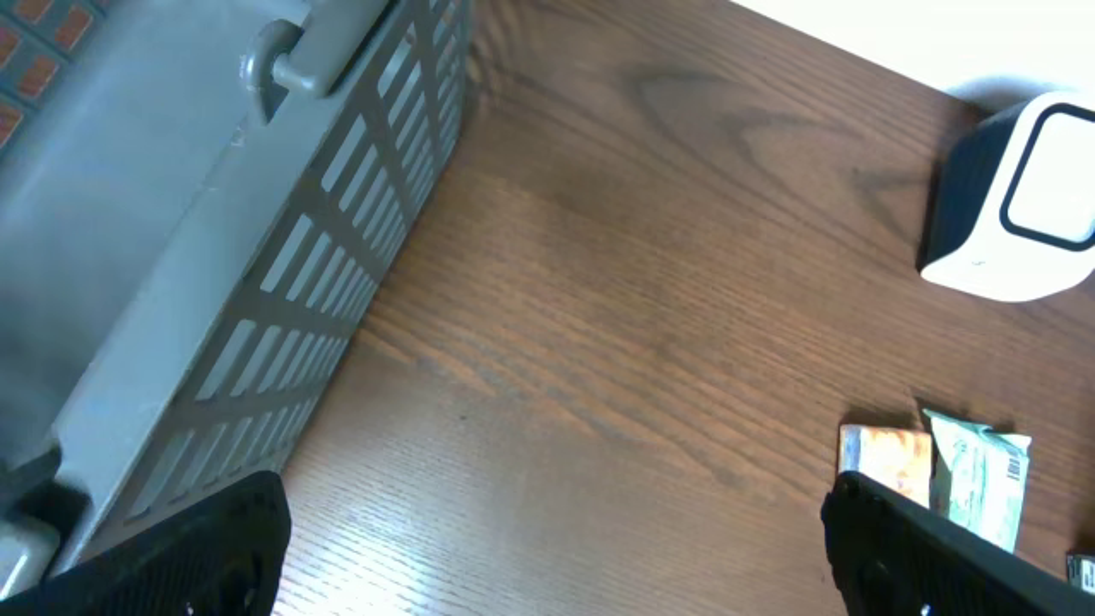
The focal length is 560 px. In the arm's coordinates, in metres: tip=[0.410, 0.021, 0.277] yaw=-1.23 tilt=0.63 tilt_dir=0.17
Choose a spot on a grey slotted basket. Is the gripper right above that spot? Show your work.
Grey slotted basket: pixel (207, 343)
Where the gripper would land: (499, 428)
Error right in the picture ≈ -0.077 m
Error up in the picture ≈ 0.031 m
Picture right, in the arm's axes = (cos(yaw), sin(yaw)) = (cos(-1.23), sin(-1.23)) = (0.334, -0.942)
Picture up, in the arm's axes = (-sin(yaw), cos(yaw)) = (0.942, 0.334)
Move = error right × picture right + error up × picture up = -0.077 × (0.334, -0.942) + 0.031 × (0.942, 0.334) = (0.003, 0.083) m
New position = tip + move = (0.410, 0.021) + (0.003, 0.083) = (0.413, 0.104) m
Distance to move = √(0.003² + 0.083²) = 0.083 m
Lined up (within 0.02 m)? 0.083 ≥ 0.02, so no
